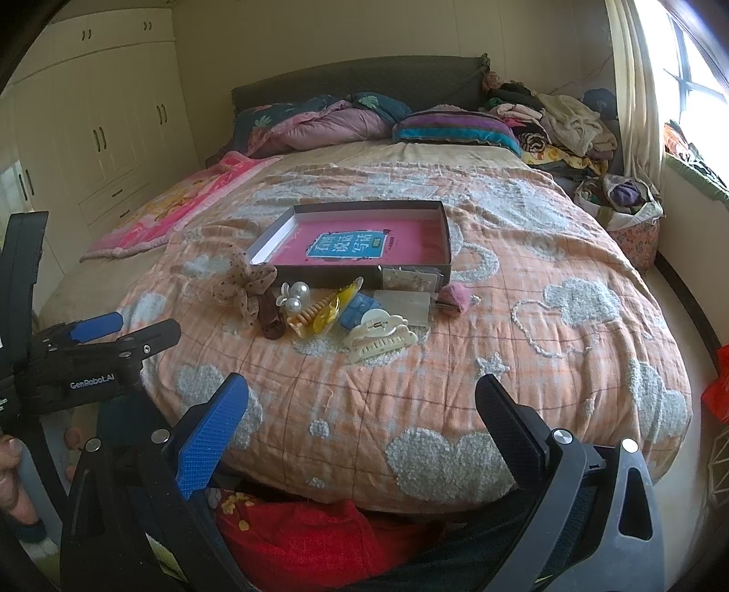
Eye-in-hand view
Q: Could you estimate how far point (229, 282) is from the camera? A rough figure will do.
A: Its depth is about 36 centimetres.
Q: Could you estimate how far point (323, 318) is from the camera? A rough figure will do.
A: Its depth is about 31 centimetres.
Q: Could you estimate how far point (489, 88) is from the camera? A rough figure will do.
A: Its depth is about 143 centimetres.
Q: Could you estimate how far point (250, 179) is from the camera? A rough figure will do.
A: Its depth is about 102 centimetres.
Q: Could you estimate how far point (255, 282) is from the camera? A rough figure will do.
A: Its depth is about 34 centimetres.
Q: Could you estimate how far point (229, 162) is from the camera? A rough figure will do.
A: Its depth is about 122 centimetres.
